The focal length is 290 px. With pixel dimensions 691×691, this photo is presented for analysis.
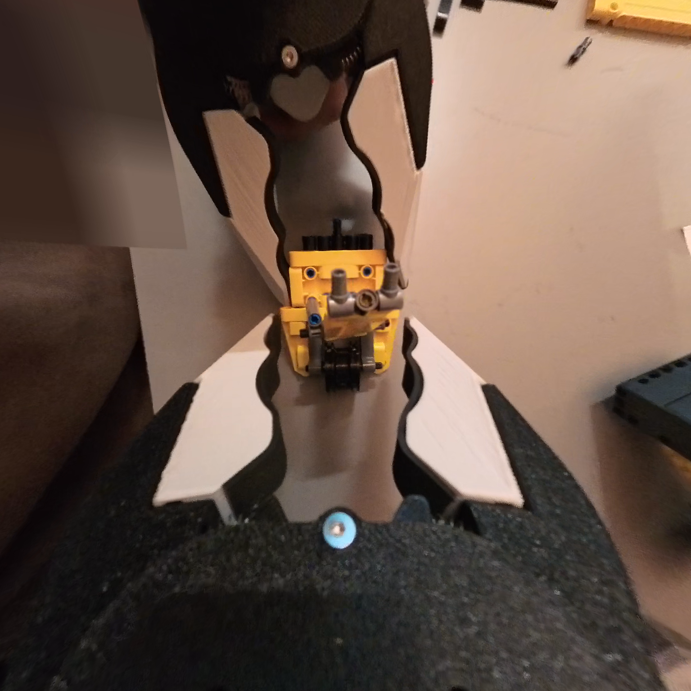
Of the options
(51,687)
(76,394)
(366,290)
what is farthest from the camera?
(76,394)

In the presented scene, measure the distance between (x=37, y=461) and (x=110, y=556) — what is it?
0.460 feet

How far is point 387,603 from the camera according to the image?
0.04 m

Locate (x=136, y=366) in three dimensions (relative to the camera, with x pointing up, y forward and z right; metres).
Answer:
(-0.015, 0.197, -0.142)

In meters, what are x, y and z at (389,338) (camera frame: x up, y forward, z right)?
(0.004, 0.175, 0.027)

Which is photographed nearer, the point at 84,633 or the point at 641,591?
the point at 84,633

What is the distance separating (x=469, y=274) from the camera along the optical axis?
195 mm

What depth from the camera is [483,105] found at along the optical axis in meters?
0.20

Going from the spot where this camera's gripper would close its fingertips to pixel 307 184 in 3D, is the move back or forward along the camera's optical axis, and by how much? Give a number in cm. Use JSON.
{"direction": "forward", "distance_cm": 4.6}

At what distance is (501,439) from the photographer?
0.242 feet

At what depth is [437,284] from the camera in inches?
7.68

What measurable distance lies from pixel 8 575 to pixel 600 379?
355 millimetres

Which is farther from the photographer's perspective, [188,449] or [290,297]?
[290,297]

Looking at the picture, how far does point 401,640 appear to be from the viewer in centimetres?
4.0

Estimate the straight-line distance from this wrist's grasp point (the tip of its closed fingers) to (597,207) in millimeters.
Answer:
192

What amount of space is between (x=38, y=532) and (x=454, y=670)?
0.736 ft

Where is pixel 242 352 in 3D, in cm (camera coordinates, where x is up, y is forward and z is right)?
(-0.2, 10.6, -3.8)

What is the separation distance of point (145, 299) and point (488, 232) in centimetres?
23.7

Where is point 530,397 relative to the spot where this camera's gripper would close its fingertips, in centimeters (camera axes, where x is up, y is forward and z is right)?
(-4.9, 3.8, 12.2)

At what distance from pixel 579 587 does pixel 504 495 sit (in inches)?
0.65

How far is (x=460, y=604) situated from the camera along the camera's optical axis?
0.04 m

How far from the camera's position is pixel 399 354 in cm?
19.3

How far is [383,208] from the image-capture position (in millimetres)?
142

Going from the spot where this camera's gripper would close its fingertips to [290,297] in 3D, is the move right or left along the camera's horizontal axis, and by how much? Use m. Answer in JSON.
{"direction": "left", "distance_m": 0.033}

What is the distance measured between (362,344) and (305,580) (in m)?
0.13

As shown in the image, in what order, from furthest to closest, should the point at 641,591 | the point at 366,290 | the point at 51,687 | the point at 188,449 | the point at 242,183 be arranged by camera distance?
the point at 641,591
the point at 242,183
the point at 366,290
the point at 188,449
the point at 51,687

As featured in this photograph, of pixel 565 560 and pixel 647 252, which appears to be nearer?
pixel 565 560
